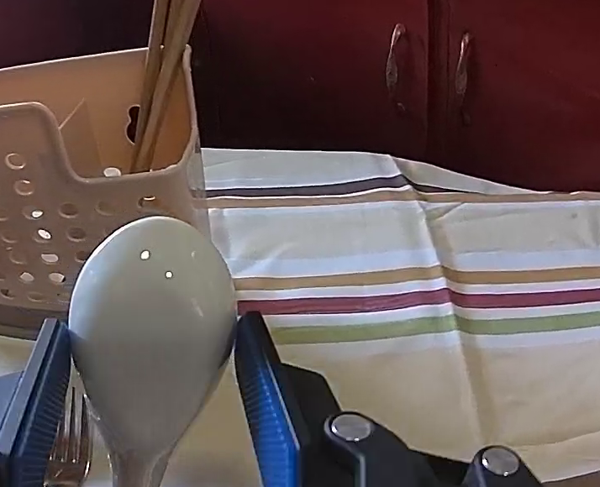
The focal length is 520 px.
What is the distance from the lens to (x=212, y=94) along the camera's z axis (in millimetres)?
791

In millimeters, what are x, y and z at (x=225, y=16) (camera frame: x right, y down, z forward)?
(-94, -326, 687)

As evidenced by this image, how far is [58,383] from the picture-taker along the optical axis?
0.10m

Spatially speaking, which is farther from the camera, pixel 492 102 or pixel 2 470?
pixel 492 102

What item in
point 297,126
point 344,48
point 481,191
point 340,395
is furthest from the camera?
point 297,126

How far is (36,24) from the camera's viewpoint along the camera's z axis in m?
0.82

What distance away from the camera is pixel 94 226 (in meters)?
0.23

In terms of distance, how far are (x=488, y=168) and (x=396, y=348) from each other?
15.47 inches

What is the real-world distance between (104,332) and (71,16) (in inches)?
38.88

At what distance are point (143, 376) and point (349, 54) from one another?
568mm

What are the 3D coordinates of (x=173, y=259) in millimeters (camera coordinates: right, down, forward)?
(-29, 4, 115)

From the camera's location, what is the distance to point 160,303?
0.11 metres

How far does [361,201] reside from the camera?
387mm

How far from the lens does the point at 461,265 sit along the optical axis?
0.33 m

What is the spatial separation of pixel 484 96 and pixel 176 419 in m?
0.54

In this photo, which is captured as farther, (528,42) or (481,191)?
(528,42)

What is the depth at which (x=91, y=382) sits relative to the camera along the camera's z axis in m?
0.11

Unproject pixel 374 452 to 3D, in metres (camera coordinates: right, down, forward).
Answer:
(0.014, 0.034, 0.080)

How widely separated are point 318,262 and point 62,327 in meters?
0.23

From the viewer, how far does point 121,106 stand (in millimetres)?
252

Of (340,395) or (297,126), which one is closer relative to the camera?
(340,395)

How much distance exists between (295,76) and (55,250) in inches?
19.91

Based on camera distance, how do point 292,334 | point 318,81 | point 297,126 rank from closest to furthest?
point 292,334 < point 318,81 < point 297,126
